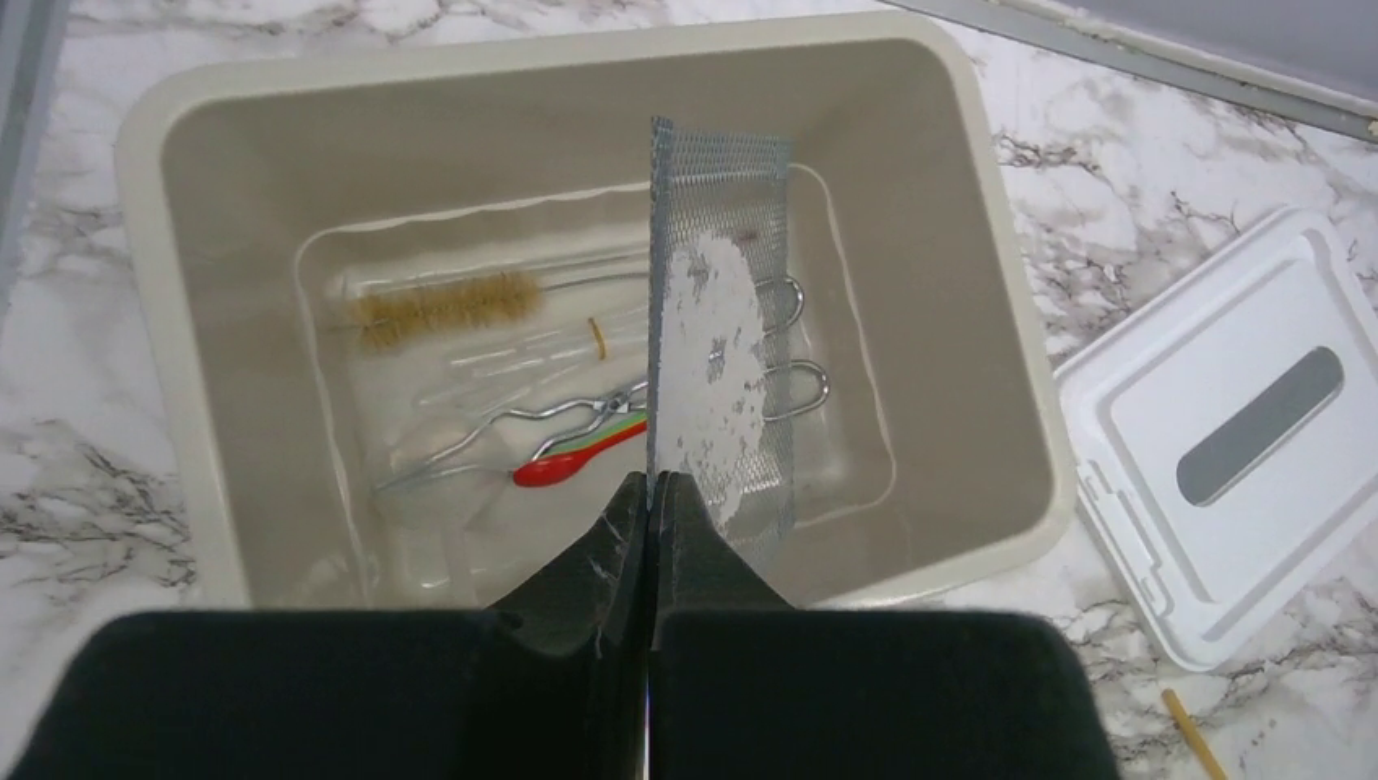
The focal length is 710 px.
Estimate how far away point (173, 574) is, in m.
0.31
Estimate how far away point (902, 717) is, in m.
0.03
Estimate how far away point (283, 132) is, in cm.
22.6
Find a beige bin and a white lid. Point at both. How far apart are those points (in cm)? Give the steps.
Beige bin: pixel (280, 153), depth: about 23.6 cm
White lid: pixel (1222, 394), depth: about 45.6 cm
Offset in the image plane: about 49.2 cm
Depth offset = 45.6 - 23.6 = 22.0 cm
Total distance = sqrt(offset in the image plane^2 + depth offset^2) = sqrt(49.2^2 + 22.0^2) = 53.9 cm
